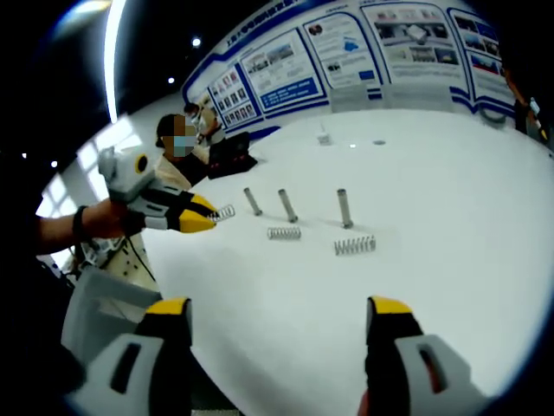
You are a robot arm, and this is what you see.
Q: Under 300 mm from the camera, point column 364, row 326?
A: yes
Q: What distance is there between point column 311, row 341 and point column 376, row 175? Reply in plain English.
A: Between point column 311, row 341 and point column 376, row 175, the distance is 303 mm.
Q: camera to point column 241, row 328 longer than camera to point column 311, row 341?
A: yes
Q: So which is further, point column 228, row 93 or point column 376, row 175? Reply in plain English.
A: Comparing point column 376, row 175 and point column 228, row 93, the more distant object is point column 228, row 93.
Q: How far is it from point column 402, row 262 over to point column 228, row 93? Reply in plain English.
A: Point column 402, row 262 and point column 228, row 93 are 3587 mm apart.
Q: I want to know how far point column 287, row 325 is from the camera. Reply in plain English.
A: Seen from the camera, point column 287, row 325 lies at a depth of 163 mm.
